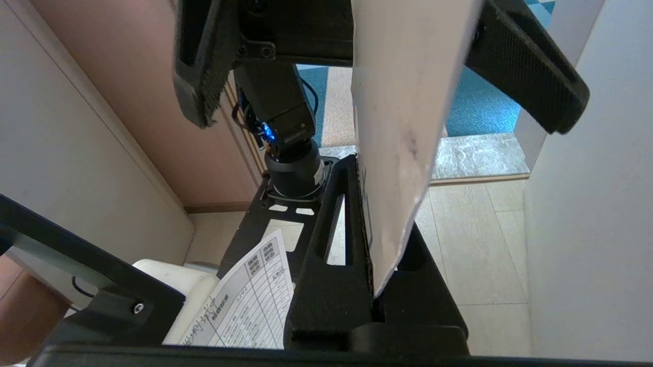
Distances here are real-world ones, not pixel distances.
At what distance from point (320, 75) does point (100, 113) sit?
1210 millimetres

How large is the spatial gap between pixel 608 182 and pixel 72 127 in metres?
1.12

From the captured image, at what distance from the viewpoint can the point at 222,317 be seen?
233mm

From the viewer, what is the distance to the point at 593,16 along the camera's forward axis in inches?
28.64

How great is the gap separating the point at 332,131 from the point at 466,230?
707mm

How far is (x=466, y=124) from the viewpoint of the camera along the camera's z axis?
1.38 meters

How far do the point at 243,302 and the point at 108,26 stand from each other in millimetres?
755

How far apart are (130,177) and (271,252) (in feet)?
2.86

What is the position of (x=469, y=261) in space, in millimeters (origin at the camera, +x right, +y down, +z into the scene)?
(429, 229, 996)

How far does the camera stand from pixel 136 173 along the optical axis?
3.195 ft

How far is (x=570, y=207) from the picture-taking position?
2.246 ft

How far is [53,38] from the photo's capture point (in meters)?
0.73

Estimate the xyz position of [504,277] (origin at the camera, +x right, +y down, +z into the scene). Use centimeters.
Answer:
(50.6, 26.2, 93.9)

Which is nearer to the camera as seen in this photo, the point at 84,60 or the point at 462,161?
the point at 84,60

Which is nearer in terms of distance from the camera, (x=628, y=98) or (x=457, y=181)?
(x=628, y=98)

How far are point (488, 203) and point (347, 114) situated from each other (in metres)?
0.73

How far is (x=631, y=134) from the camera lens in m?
0.49

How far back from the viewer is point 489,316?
87.9cm

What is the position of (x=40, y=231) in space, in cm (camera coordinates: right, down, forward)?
(-14.3, 2.3, 16.1)

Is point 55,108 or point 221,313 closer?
point 221,313

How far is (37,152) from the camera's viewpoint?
71.1 centimetres

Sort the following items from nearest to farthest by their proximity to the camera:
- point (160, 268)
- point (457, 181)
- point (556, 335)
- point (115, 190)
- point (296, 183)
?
point (160, 268), point (296, 183), point (556, 335), point (115, 190), point (457, 181)

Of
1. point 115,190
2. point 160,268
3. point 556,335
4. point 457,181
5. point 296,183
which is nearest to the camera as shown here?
point 160,268
